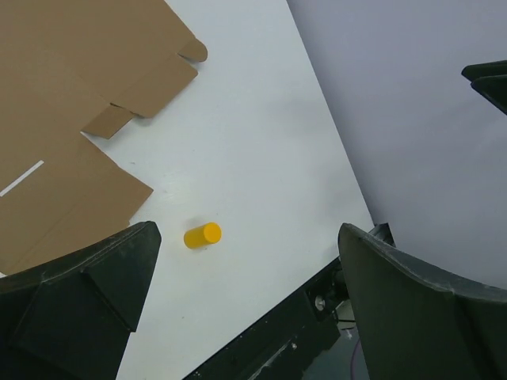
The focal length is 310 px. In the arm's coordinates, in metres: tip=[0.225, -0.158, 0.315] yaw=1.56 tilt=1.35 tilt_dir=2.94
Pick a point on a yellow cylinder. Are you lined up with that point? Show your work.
Yellow cylinder: pixel (200, 237)
Spot straight below the gripper: (84, 279)
Offset right in the image ≈ 0.128 m
Offset up in the image ≈ 0.067 m
Image right, in the arm's axes = (cos(yaw), sin(yaw)) = (cos(1.56), sin(1.56)) = (0.011, 1.000)
Image up, in the arm's axes = (-sin(yaw), cos(yaw)) = (-1.000, 0.011)
Move = offset right · image right + offset up · image up = 0.128 · (0.011, 1.000) + 0.067 · (-1.000, 0.011) = (-0.066, 0.129) m
Target = tip + move = (0.225, -0.158) + (-0.066, 0.129) = (0.159, -0.029) m
Distance to move = √((-0.066)² + 0.129²) = 0.145 m
Lined up (within 0.02 m)? 0.145 ≥ 0.02, so no
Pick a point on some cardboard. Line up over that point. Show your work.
Cardboard: pixel (87, 65)
Spot straight below the gripper: (84, 279)
Offset right in the image ≈ -0.058 m
Offset up in the image ≈ 0.292 m
Image right, in the arm's axes = (cos(yaw), sin(yaw)) = (cos(1.56), sin(1.56)) = (0.011, 1.000)
Image up, in the arm's axes = (-sin(yaw), cos(yaw)) = (-1.000, 0.011)
Move = offset right · image right + offset up · image up = -0.058 · (0.011, 1.000) + 0.292 · (-1.000, 0.011) = (-0.293, -0.055) m
Target = tip + move = (0.225, -0.158) + (-0.293, -0.055) = (-0.068, -0.213) m
Distance to move = √((-0.293)² + (-0.055)²) = 0.298 m
Lined up before moving (within 0.02 m)? 0.298 ≥ 0.02, so no
